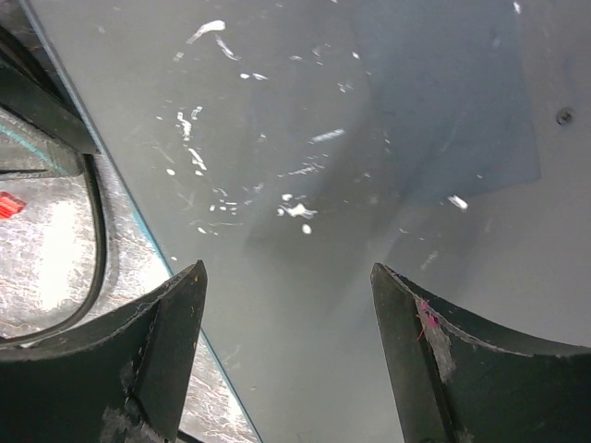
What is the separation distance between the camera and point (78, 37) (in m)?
0.15

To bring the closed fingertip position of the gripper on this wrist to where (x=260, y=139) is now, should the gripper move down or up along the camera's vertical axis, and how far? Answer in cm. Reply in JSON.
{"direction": "up", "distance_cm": 5.6}

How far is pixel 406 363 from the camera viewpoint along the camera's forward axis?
4.21 inches

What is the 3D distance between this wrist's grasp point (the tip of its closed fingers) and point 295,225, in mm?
27

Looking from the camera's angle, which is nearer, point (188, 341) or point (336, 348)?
point (188, 341)

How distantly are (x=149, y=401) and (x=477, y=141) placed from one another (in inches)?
5.60

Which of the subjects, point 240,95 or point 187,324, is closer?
point 187,324

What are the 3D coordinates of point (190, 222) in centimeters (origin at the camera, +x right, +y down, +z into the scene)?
(-5.0, 0.0, 17.7)

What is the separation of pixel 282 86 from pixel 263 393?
17.2 centimetres

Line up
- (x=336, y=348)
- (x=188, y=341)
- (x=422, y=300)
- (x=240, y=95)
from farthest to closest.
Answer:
(x=336, y=348) → (x=240, y=95) → (x=188, y=341) → (x=422, y=300)

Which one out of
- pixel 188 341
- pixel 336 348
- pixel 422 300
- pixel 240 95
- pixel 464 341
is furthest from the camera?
pixel 336 348

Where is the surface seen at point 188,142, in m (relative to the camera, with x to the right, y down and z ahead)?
(-0.047, -0.036, 0.161)

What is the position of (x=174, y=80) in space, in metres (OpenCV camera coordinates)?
(-0.050, -0.060, 0.151)

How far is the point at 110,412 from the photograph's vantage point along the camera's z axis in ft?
0.23

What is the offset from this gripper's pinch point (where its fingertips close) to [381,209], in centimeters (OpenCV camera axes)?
(4.0, -2.6, 0.9)

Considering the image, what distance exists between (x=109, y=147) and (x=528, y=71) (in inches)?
6.95

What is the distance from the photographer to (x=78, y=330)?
82 mm

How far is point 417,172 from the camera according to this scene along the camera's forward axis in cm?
14.9

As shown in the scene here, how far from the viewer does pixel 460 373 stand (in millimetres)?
74

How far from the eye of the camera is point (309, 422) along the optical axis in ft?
0.71

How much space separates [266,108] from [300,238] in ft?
0.20

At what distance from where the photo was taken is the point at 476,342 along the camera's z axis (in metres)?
0.07

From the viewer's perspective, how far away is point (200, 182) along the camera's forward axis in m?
0.17

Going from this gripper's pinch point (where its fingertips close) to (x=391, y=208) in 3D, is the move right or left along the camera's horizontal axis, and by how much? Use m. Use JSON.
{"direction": "right", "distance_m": 0.045}

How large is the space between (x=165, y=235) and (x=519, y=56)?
168mm

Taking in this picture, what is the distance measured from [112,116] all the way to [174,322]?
10.5 centimetres

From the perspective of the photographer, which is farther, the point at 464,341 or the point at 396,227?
the point at 396,227
